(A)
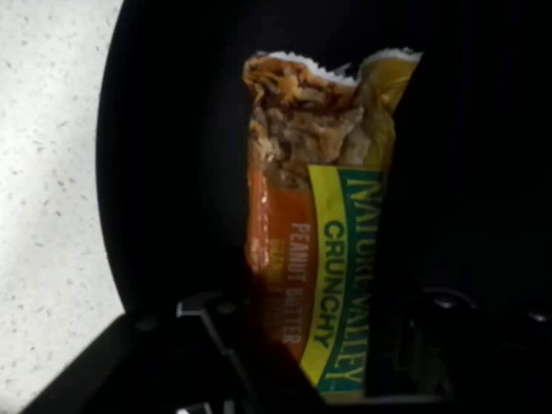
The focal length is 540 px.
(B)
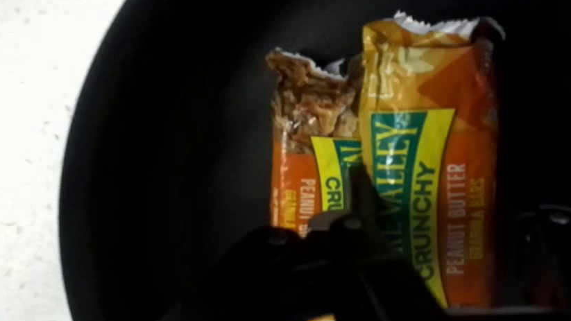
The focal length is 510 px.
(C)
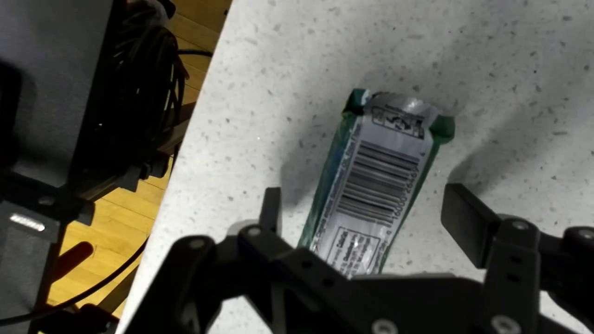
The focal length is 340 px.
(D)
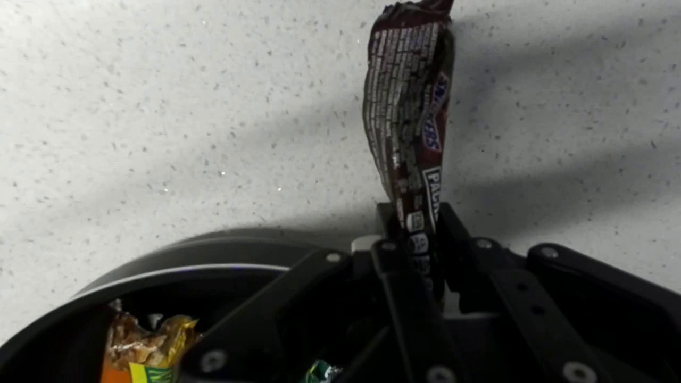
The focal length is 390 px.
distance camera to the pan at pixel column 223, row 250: 177mm.
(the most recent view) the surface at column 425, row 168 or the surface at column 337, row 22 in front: The surface at column 425, row 168.
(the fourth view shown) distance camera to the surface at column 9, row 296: 222mm.
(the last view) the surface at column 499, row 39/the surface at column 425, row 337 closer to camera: The surface at column 425, row 337.
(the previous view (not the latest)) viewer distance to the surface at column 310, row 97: 155mm.
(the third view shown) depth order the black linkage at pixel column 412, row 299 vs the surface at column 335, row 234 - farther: The surface at column 335, row 234.
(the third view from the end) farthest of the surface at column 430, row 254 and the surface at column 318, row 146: The surface at column 318, row 146.
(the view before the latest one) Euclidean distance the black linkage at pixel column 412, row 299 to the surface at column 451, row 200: 79mm.
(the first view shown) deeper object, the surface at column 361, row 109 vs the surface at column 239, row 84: The surface at column 239, row 84.
